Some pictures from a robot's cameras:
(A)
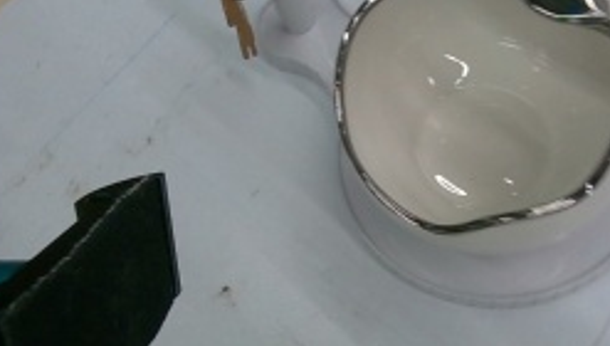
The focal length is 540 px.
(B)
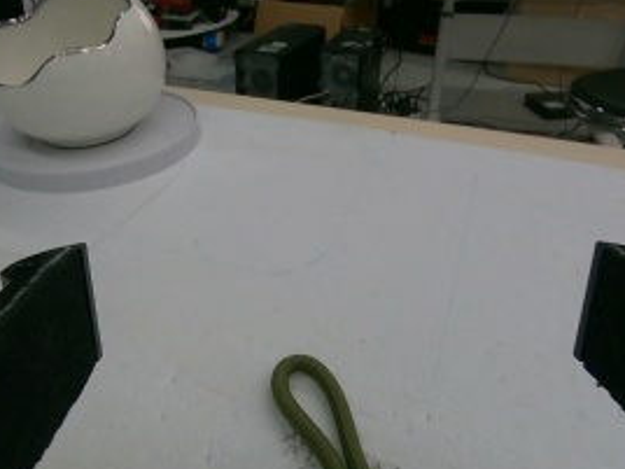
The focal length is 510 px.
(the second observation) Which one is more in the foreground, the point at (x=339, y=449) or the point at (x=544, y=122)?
Closer: the point at (x=339, y=449)

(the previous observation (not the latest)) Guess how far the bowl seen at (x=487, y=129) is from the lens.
28.0 cm.

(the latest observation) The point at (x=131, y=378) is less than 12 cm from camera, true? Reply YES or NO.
NO

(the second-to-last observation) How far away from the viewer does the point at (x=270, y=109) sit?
That's 34.0 cm.

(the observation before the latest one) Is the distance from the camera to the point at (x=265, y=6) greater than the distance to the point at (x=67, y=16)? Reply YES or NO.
NO

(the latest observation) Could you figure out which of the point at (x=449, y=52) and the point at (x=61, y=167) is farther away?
That would be the point at (x=449, y=52).

